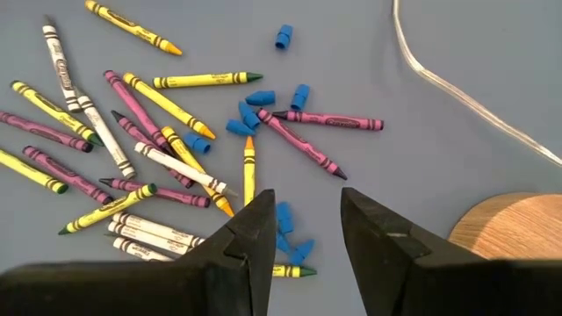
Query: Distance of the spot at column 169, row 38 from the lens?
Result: 9.7 inches.
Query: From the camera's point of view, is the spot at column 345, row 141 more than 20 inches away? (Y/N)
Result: N.
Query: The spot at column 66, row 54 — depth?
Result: 9.6 inches.
